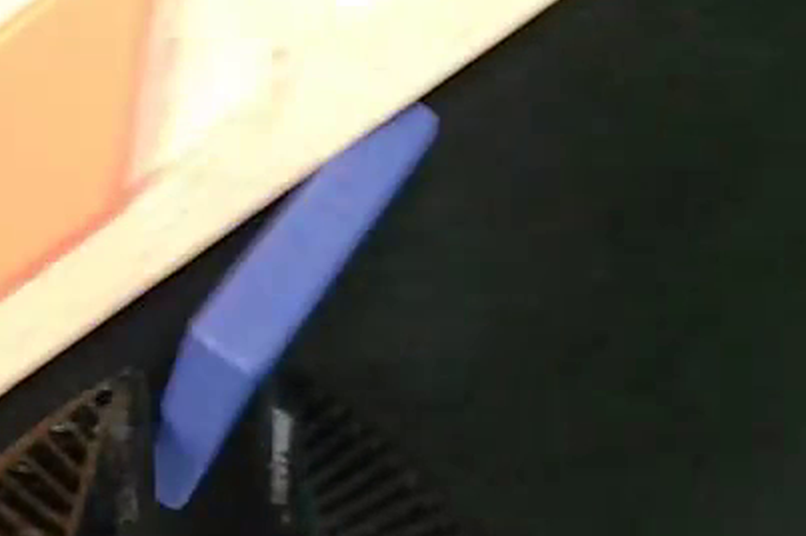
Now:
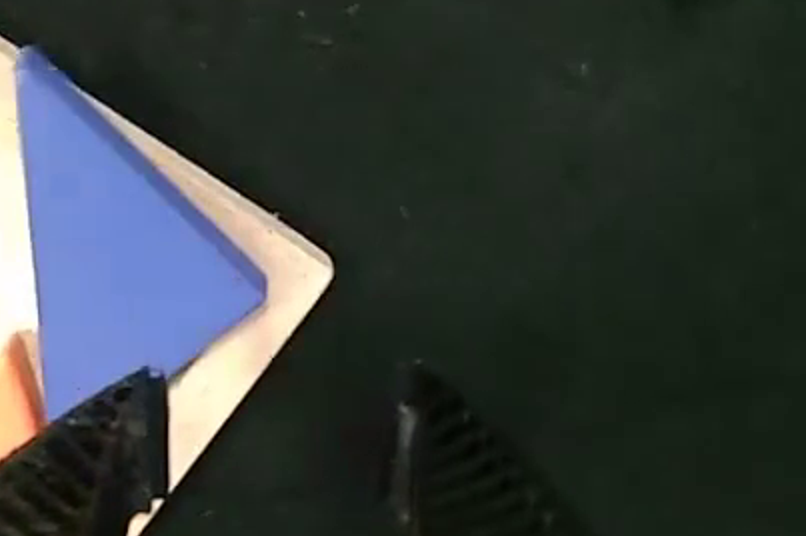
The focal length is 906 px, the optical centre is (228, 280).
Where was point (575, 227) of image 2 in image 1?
out of view
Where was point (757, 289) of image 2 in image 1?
out of view
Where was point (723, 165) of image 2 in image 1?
out of view
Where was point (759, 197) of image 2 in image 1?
out of view
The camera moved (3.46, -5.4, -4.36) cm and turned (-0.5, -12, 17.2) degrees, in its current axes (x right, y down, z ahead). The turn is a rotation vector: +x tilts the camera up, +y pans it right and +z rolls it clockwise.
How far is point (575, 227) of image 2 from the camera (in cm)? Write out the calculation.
In image 1: out of view, so can't triangulate
Estimated depth ≈ 15.2 cm
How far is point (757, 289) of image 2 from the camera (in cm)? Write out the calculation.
In image 1: out of view, so can't triangulate
Estimated depth ≈ 15.6 cm
